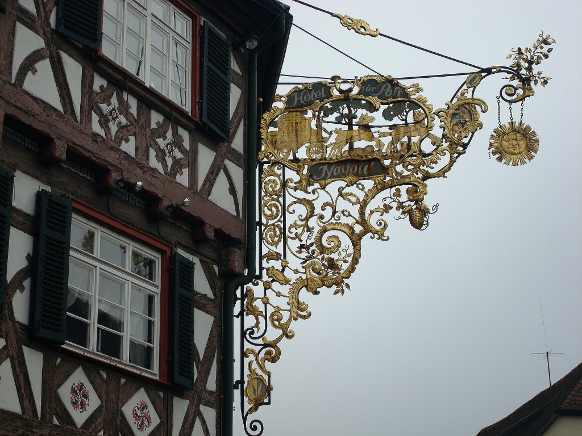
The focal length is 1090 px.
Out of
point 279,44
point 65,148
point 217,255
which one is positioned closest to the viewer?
point 65,148

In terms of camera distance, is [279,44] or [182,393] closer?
[182,393]

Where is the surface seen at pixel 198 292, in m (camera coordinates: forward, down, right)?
(11.54, 0.79, -0.97)

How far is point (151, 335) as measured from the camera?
10742 millimetres

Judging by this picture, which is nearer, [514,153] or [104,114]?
[104,114]

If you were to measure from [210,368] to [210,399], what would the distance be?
0.34 meters

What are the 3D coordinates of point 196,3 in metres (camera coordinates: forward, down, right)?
(12.74, -2.50, -1.10)

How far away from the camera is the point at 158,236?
1112 centimetres

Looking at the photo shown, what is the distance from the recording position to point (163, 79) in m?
11.8

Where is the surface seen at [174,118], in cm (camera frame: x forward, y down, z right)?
(1164, -106, -124)

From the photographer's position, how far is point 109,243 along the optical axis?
10477 mm

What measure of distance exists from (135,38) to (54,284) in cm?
329

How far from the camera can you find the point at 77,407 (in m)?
9.31

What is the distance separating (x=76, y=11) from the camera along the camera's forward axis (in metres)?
10.5

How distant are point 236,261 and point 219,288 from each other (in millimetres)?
381

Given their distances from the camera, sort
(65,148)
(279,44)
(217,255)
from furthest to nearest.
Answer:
(279,44)
(217,255)
(65,148)

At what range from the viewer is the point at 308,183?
499 inches

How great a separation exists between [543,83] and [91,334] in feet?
20.4

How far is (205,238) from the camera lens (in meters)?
11.7

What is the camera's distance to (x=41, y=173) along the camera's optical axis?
9703mm

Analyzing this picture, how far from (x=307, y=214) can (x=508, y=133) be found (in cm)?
251

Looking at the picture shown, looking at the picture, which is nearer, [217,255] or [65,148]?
[65,148]

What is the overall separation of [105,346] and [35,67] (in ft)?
8.55
